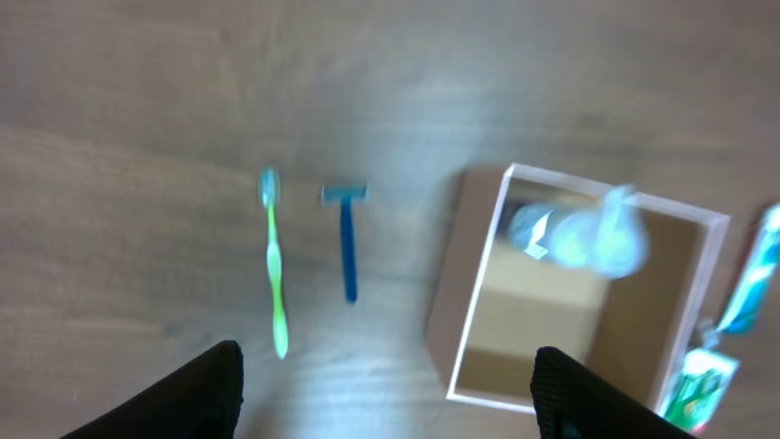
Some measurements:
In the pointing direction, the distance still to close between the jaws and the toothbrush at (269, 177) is 28 cm.
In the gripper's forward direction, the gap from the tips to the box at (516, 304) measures 27 cm.
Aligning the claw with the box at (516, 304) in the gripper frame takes 13 cm to the right and 19 cm down.
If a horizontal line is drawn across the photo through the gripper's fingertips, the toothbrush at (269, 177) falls above it.
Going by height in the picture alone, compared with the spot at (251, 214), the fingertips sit lower.
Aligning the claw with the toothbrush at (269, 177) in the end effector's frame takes 12 cm to the left and 6 cm down.
